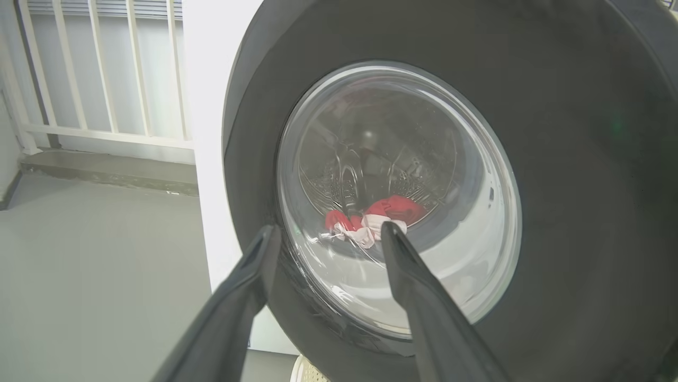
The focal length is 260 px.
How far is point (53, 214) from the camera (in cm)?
103.6
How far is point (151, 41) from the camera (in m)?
1.089
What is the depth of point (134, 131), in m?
1.273
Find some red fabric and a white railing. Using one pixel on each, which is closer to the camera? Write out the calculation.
Red fabric: at (396, 207), depth ≈ 52.3 cm
White railing: at (81, 130), depth ≈ 125.1 cm
Depths: 52.3 < 125.1
Closer to the camera: red fabric
